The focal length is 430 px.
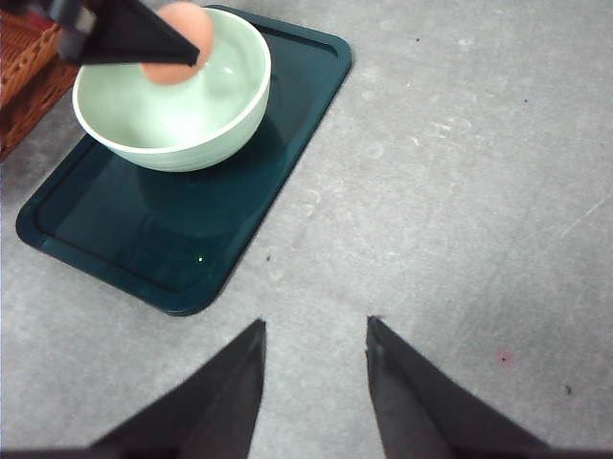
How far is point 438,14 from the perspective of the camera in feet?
1.30

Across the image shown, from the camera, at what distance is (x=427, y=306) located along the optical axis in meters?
0.27

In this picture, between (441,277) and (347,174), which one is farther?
(347,174)

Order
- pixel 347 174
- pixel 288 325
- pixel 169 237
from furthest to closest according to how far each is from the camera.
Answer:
pixel 347 174
pixel 169 237
pixel 288 325

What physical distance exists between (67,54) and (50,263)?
14.4 centimetres

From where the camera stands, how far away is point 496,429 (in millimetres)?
71

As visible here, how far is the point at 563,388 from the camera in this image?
0.812 ft

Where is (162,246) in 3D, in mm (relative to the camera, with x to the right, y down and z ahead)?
(-105, 12, 298)

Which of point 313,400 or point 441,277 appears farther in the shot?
point 441,277

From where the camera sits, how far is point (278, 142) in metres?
0.34

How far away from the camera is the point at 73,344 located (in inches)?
10.77

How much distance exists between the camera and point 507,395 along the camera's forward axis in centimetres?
24.8

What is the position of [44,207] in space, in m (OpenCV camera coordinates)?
(-0.197, -0.016, 0.317)

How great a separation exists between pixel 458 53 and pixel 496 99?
0.193 ft

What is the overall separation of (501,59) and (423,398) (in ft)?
1.19

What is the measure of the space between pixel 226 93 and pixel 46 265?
0.18 meters

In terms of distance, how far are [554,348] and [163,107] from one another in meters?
0.32

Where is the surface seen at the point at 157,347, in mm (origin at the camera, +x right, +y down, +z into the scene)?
(-98, 74, 270)

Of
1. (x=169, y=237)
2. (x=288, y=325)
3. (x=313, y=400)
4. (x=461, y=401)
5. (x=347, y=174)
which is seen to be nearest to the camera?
(x=461, y=401)

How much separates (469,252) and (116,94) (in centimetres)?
27.1

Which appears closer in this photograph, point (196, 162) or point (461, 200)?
point (196, 162)

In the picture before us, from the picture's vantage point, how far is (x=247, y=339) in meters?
0.11

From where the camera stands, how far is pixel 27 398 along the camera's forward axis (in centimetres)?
26.0
